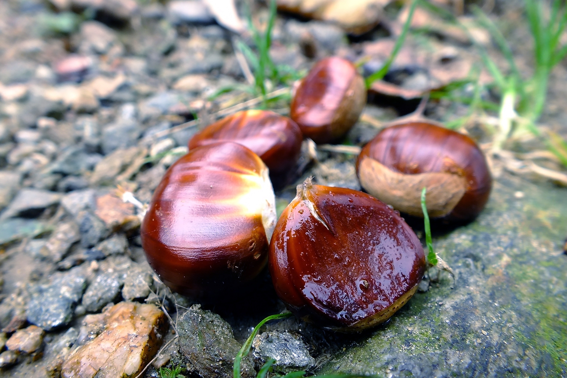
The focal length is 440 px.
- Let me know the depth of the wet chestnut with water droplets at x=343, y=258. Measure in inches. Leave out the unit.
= 3.2
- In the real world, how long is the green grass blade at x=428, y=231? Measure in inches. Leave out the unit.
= 0.6
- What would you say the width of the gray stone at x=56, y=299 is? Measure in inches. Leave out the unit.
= 0.4
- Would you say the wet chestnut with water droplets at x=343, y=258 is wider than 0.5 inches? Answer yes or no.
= Yes
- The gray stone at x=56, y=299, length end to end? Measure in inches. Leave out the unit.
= 0.6
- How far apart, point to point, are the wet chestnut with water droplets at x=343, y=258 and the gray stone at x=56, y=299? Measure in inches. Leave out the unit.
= 2.6
